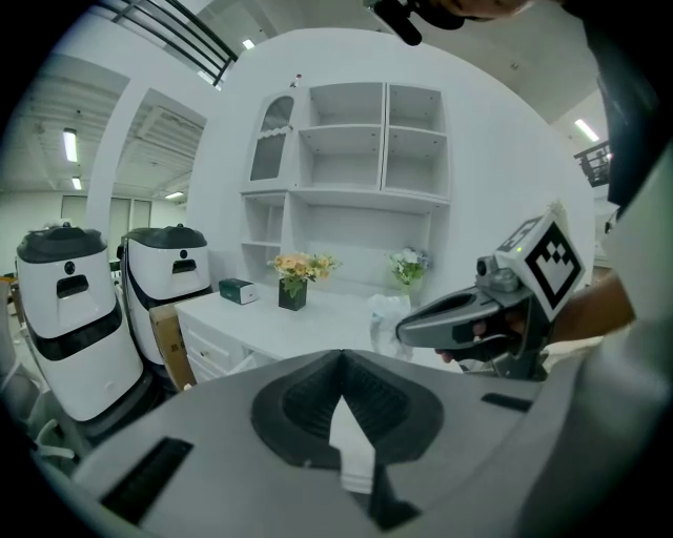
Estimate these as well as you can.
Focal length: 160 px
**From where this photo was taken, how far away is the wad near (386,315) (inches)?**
approx. 6.6 inches

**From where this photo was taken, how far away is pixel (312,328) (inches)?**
approx. 20.2 inches

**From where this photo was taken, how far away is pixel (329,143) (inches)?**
approx. 28.5 inches

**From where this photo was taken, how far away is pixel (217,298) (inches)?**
approx. 24.2 inches

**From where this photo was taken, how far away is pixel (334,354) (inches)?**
approx. 4.0 inches

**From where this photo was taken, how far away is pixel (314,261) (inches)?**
approx. 20.9 inches

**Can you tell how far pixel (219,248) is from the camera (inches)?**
approx. 45.3 inches

